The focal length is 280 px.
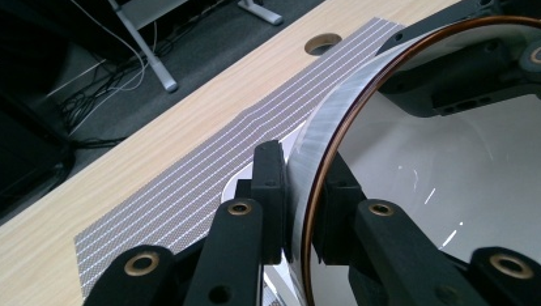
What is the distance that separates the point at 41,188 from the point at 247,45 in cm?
131.1

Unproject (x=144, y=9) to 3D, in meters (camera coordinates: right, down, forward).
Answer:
(-0.729, -0.828, 1.622)

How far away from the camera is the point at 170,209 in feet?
0.925

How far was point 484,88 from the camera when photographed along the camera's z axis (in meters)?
0.088

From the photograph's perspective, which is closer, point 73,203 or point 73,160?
point 73,203

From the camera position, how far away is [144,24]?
1652 millimetres

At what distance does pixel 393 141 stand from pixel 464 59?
4.8 centimetres

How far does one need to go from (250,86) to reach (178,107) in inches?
4.11

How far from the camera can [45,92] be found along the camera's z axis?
5.781 ft

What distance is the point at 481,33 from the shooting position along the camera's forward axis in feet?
0.266

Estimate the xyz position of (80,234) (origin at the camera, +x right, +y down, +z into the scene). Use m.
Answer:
(-0.201, 0.086, 0.297)

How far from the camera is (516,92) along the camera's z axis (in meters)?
0.084

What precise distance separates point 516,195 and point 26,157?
1.637m

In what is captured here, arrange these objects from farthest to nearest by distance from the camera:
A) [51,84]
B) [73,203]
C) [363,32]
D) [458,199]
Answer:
[51,84] > [363,32] > [73,203] > [458,199]

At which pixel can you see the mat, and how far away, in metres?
(182, 191), 0.292 metres

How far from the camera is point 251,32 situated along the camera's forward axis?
1779 mm

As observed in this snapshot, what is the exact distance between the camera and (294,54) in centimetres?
38.4

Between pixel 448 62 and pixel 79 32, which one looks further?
pixel 79 32
